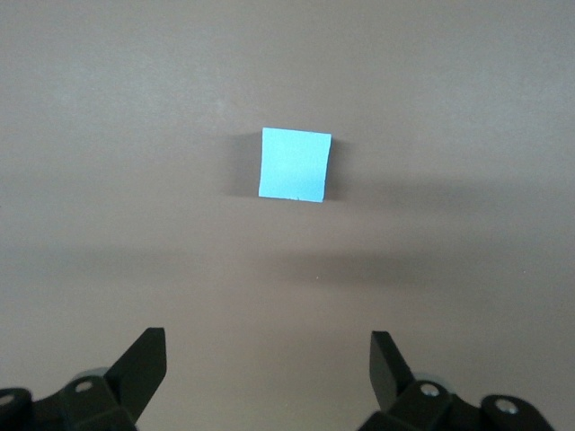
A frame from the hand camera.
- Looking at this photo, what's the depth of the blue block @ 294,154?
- 30.2 cm
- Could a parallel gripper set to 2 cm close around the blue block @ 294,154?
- nope
